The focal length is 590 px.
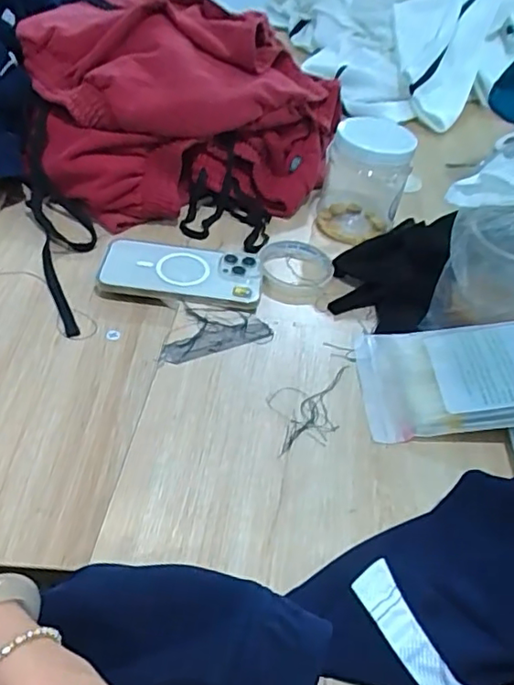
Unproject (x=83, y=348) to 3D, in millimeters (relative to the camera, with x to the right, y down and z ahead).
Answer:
(-160, 6, 541)

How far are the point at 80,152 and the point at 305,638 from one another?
55.7 centimetres

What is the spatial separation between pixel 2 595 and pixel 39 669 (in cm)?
4.1

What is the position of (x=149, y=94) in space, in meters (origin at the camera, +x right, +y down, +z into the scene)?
(-0.121, -0.278, 0.655)

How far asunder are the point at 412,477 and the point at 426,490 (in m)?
0.015

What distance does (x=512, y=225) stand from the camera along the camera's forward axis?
0.484 m

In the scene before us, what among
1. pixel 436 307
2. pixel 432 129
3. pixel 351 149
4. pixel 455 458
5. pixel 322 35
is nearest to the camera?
pixel 455 458

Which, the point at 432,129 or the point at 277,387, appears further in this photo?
the point at 432,129

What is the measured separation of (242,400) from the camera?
1.508 feet

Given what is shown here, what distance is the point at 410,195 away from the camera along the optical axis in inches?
32.49

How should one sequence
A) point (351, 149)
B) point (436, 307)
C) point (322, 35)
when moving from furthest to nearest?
point (322, 35), point (351, 149), point (436, 307)

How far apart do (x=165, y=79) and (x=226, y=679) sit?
60.3 centimetres

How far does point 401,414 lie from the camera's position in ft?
1.506

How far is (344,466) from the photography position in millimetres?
427

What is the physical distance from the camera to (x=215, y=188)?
709mm

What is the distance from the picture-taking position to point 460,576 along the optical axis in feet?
1.154

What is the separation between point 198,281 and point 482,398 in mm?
293

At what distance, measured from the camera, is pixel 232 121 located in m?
0.682

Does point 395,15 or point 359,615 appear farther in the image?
point 395,15

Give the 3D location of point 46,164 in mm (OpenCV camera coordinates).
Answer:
(-238, -201, 660)

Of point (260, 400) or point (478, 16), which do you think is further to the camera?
point (478, 16)

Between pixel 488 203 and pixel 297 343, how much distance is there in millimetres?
203

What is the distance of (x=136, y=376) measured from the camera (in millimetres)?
513
